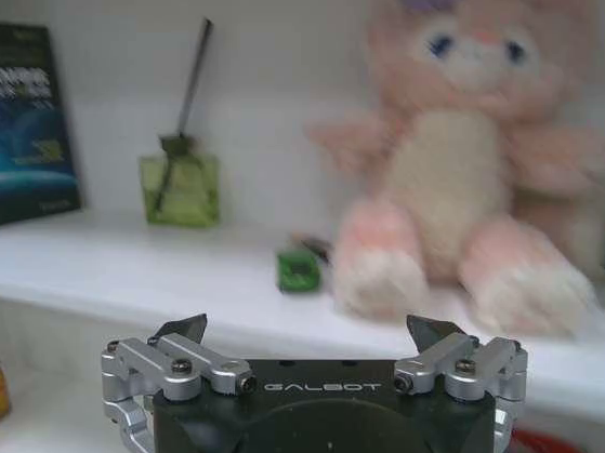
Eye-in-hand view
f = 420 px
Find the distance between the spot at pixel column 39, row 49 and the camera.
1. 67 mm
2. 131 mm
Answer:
2
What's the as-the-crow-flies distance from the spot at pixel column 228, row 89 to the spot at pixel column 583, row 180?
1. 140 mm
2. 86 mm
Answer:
2
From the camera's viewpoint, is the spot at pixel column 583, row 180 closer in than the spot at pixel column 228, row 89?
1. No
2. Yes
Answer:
2
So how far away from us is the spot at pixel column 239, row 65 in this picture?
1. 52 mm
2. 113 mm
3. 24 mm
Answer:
2
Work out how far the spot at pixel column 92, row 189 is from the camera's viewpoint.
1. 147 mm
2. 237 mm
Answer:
1
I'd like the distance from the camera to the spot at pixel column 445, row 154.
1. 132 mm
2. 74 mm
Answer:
2
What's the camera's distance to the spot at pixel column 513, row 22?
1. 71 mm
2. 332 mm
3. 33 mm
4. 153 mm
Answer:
1
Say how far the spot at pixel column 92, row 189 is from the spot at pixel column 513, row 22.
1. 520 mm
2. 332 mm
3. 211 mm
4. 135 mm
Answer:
4
